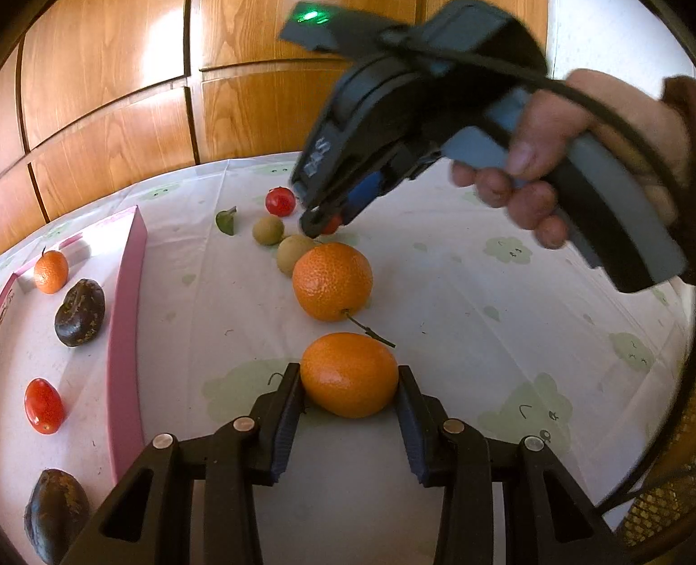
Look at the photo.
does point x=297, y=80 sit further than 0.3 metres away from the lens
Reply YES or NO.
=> YES.
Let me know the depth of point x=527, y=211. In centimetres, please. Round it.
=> The camera is 9 centimetres from point x=527, y=211.
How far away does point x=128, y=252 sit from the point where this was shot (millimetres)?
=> 148 millimetres or so.
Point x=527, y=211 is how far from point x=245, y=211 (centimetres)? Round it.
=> They're about 24 centimetres apart.
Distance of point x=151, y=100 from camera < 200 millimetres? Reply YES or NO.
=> NO.
